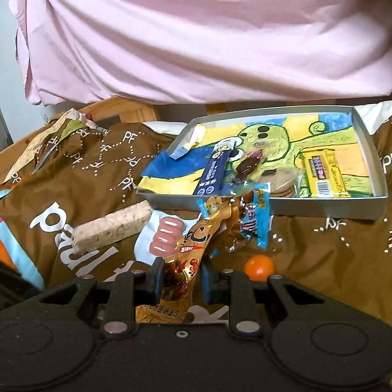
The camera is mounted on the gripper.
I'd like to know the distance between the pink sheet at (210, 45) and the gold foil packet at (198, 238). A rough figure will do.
17 inches
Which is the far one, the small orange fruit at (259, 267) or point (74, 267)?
point (74, 267)
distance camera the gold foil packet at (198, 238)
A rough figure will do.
6 inches
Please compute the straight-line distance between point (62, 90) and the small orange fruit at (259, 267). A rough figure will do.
30 inches
